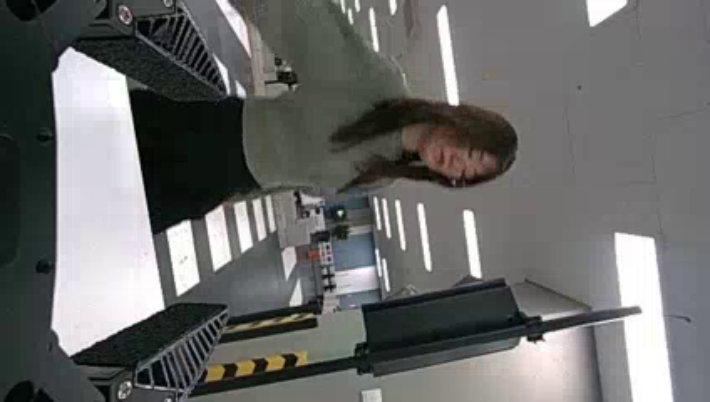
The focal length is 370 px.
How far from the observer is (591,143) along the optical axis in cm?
219.9

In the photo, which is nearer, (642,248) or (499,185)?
(642,248)

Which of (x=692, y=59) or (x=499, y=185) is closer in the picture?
(x=692, y=59)

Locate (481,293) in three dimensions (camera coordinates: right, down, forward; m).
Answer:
(0.570, 0.447, 1.715)

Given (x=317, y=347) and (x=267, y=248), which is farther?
(x=267, y=248)

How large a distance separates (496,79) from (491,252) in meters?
1.768

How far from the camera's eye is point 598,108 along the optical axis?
210.5 centimetres

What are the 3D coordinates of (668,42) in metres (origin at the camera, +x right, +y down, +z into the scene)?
(1.387, -0.706, 1.625)

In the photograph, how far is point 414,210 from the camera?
7.388 metres

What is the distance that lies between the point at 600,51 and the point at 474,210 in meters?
2.377

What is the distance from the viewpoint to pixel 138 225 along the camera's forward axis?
2.166 feet

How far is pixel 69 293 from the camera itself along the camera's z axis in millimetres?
476

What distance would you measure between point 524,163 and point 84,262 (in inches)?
120.97

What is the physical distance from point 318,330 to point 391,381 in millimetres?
745

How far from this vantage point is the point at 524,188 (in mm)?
3060

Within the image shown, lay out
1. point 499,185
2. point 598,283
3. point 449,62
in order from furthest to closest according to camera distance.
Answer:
point 449,62 > point 499,185 > point 598,283

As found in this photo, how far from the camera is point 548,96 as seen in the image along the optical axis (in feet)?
8.446

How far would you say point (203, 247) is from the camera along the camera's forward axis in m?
2.970

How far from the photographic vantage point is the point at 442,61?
454.6cm

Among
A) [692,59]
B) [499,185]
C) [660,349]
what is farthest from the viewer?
[499,185]

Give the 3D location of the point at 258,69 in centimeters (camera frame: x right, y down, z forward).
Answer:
(-179.3, -228.7, 637.9)

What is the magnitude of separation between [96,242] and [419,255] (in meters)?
7.223

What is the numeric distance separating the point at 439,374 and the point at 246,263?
263.3 cm
